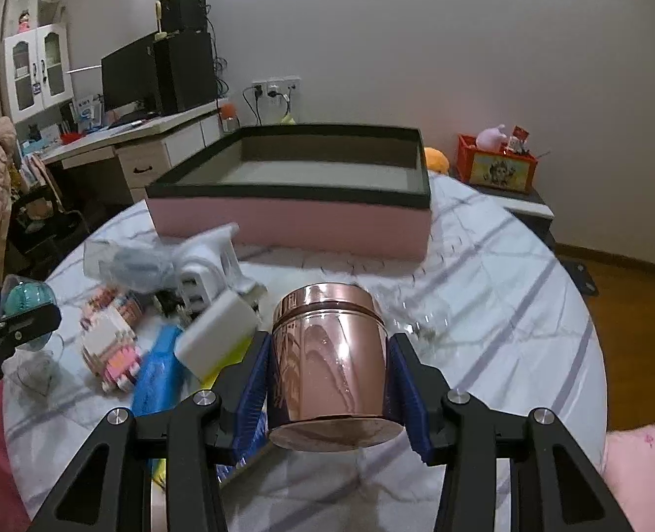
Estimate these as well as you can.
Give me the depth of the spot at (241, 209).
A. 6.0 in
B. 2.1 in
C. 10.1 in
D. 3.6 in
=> C
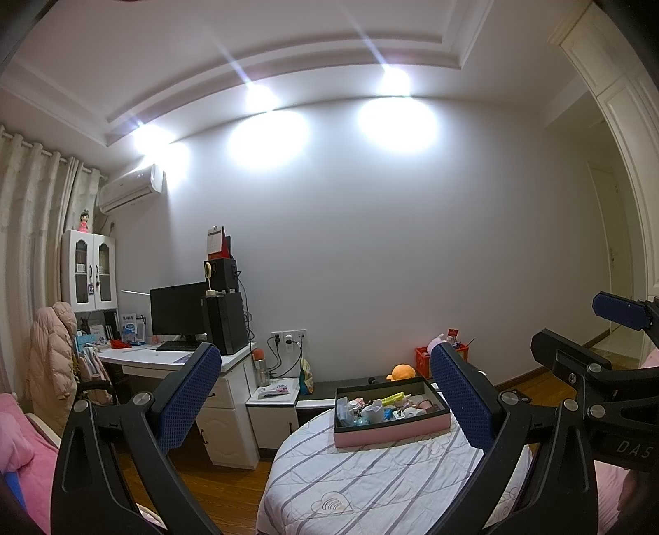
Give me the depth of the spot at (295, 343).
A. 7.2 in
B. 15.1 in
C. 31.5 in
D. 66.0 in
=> D
